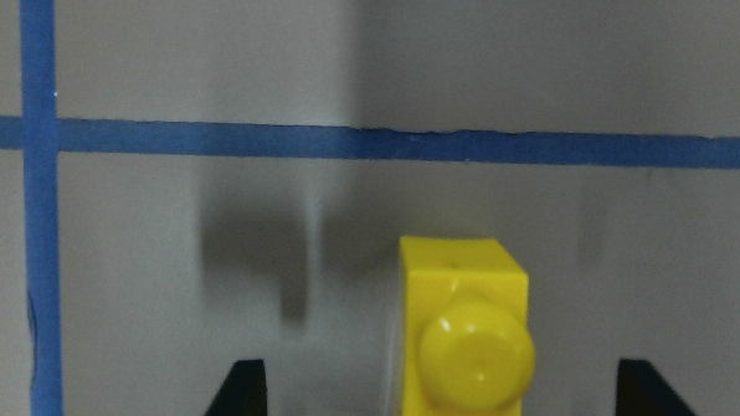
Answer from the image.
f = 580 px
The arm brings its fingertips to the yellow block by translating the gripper 0.3 centimeters right, 1.8 centimeters up and 2.5 centimeters back.
